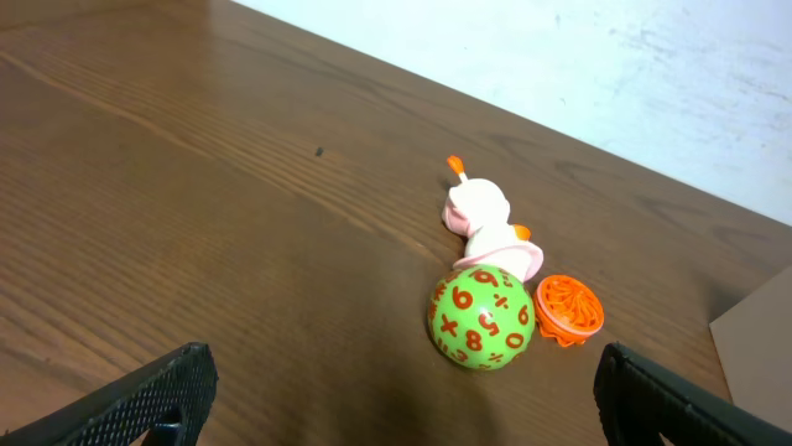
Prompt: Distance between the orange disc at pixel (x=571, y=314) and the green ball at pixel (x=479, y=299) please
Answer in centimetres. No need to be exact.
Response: 10 cm

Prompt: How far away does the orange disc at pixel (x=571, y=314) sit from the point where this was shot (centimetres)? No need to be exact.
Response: 29 cm

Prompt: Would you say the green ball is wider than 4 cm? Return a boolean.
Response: True

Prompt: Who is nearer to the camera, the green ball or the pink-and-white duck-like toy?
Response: The green ball

